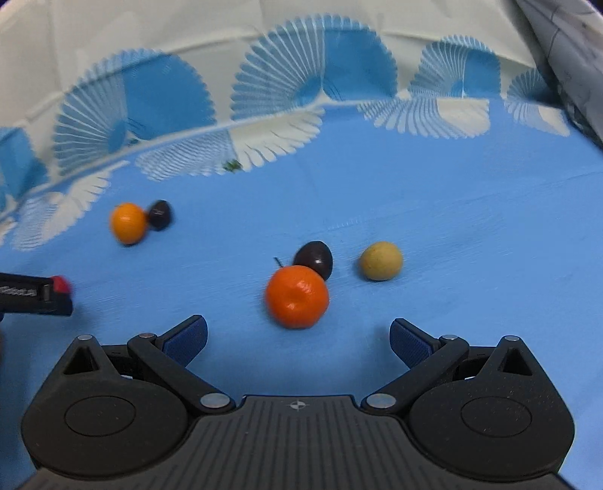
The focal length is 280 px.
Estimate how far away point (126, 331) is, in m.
0.17
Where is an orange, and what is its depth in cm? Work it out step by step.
Position in the image: (296, 291)
Opposite edges: (272, 275), (320, 317)
Span in the image = √((320 - 272)² + (317 - 275)²) = 64 px
Actual span ≈ 3.7 cm
Distance from the camera = focal length · actual span / span in the image = 280 · 3.7 / 64 = 16.2 cm
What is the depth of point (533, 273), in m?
0.17
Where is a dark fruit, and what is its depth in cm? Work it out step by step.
Position in the image: (315, 256)
Opposite edges: (299, 249), (332, 265)
Span in the image = √((332 - 299)² + (265 - 249)²) = 37 px
Actual span ≈ 2.4 cm
Distance from the camera = focal length · actual span / span in the image = 280 · 2.4 / 37 = 18.2 cm
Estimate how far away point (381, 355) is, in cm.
15.0
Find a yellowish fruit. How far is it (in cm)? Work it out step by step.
Position in the image: (381, 261)
Opposite edges: (364, 274), (399, 249)
Span in the image = √((399 - 364)² + (274 - 249)²) = 43 px
Actual span ≈ 2.9 cm
Distance from the camera = focal length · actual span / span in the image = 280 · 2.9 / 43 = 18.9 cm
